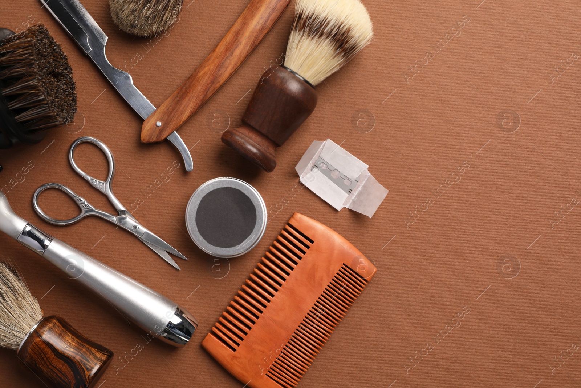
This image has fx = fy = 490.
Operator: What is the maximum extent of the wooden brush knob at (x=272, y=116)? Report lengths in centimeters. A rough figure will do.
Robot: 6 cm
Operator: Does the scissors stretch wider than 2 cm? Answer yes or no.
Robot: yes
Operator: need width of the tin lid
Report lengths in centimeters. A rough figure will do.
Robot: 5 cm
Operator: The wooden brush knob at (x=272, y=116) width? Report lengths in centimeters. A rough figure will do.
Robot: 3 cm
Operator: What's the real length of the paper wrapped razor blade at (x=340, y=178), longest dimension? Report lengths in centimeters. A rough figure will do.
Robot: 6 cm
Operator: depth from camera for the wooden brush knob at (x=272, y=116)
Report lengths in centimeters. A rough figure will do.
Robot: 28 cm
Operator: Verify: width of the scissor handle loop at (x=71, y=194) > 4 cm? Answer yes or no.
Robot: no
